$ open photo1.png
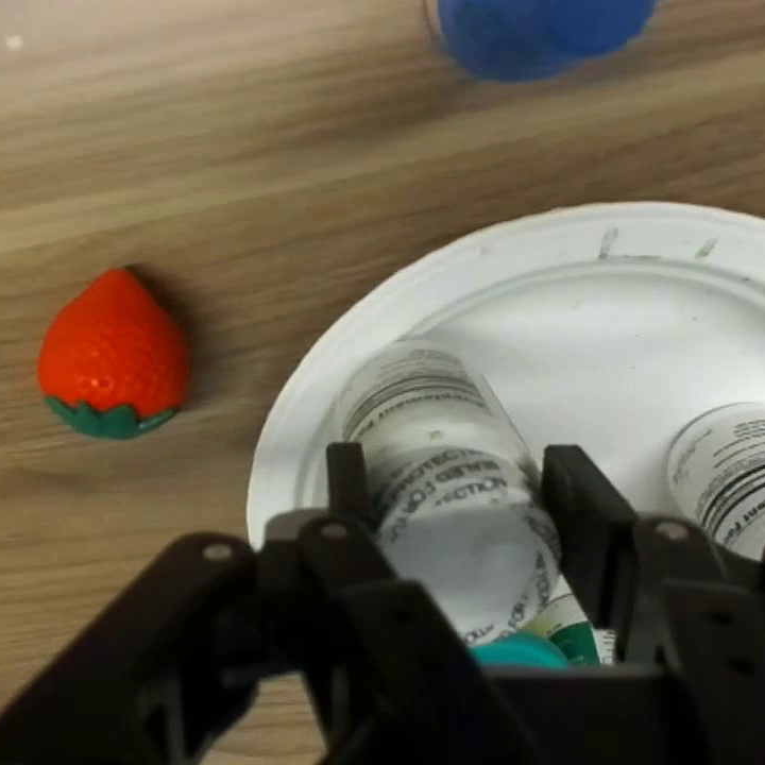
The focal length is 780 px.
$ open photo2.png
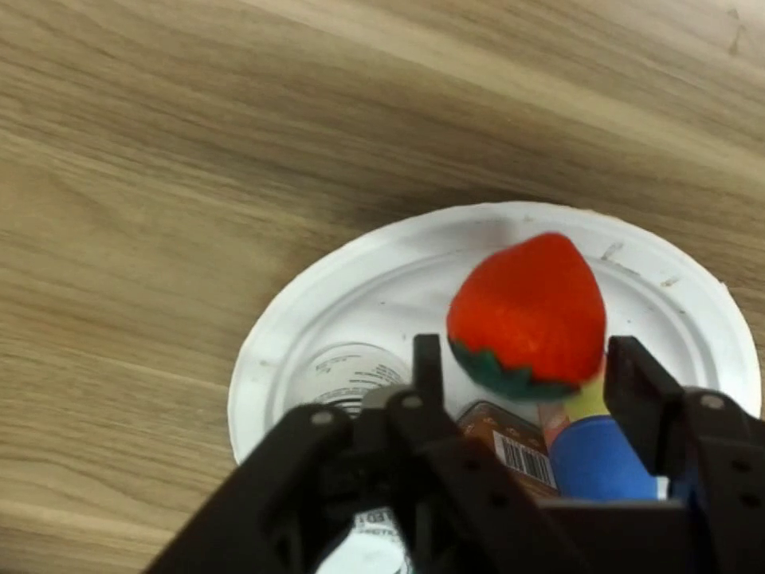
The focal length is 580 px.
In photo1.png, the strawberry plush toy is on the left.
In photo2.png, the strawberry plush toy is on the right.
